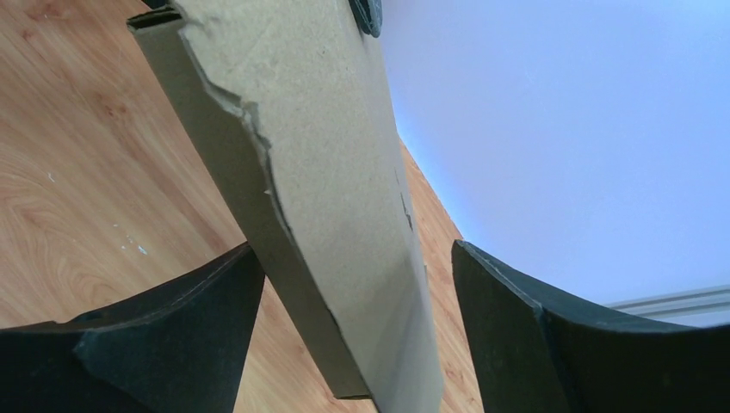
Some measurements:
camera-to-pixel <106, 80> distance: 31.3 centimeters.
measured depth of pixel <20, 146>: 25.3 centimeters.
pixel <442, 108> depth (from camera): 66.5 centimeters.
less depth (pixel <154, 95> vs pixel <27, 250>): Pixel <27, 250>.
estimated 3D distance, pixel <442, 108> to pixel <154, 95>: 47.3 centimeters.
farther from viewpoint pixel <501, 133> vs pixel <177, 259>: Pixel <501, 133>.
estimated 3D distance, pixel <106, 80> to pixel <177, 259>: 16.6 centimeters.
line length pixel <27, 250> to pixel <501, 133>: 64.0 centimeters.
